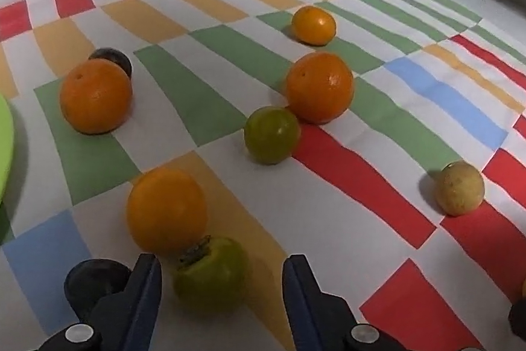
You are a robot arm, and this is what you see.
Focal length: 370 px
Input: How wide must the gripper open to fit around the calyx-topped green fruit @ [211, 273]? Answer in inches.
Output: Around 1.0 inches
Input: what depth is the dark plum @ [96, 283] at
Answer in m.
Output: Around 0.117 meters
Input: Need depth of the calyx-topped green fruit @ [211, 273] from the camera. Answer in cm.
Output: Around 12.0 centimeters
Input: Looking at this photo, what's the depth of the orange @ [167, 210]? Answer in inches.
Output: Around 5.3 inches
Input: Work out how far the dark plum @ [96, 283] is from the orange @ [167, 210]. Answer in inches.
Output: Around 1.5 inches
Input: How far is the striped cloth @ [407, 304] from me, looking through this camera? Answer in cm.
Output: Around 13.4 centimeters
